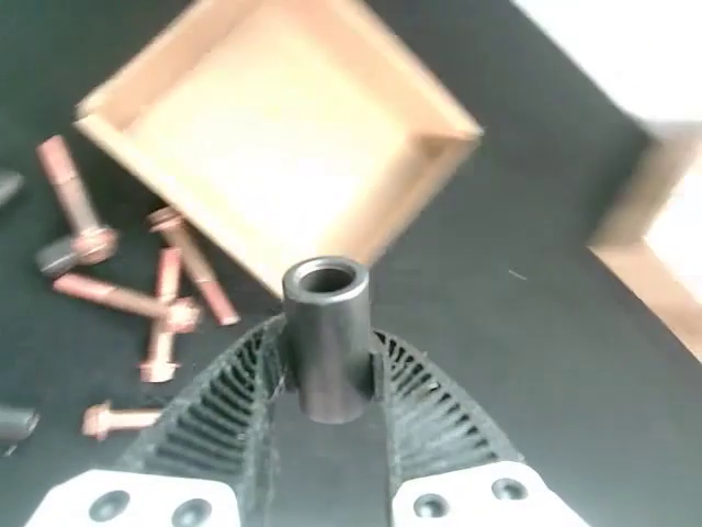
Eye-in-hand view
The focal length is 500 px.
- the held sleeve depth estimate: 108 mm.
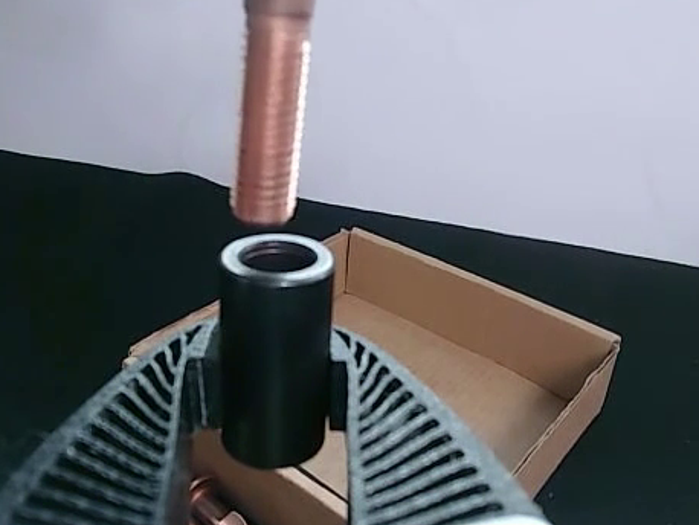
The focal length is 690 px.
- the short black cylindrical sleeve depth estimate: 113 mm.
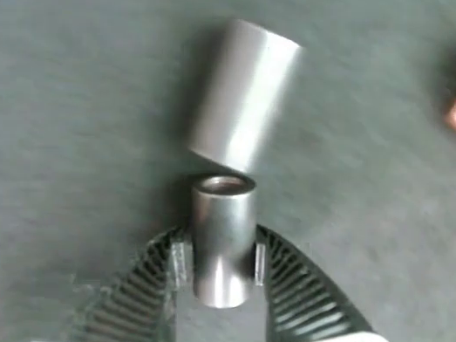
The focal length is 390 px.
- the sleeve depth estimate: 113 mm.
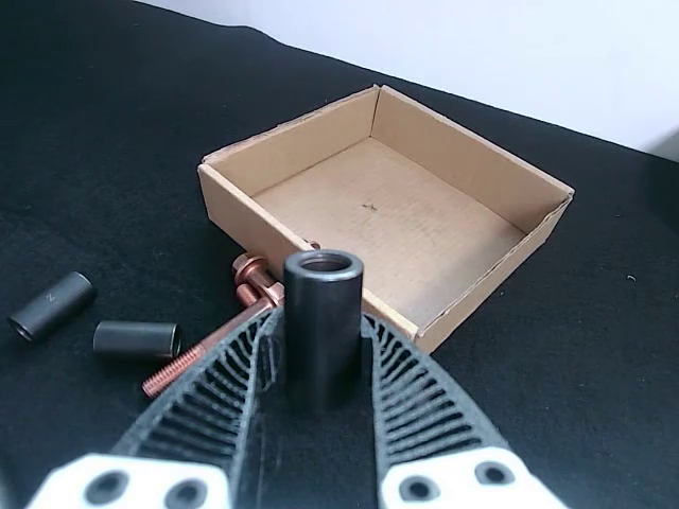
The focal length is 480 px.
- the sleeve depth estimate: 111 mm.
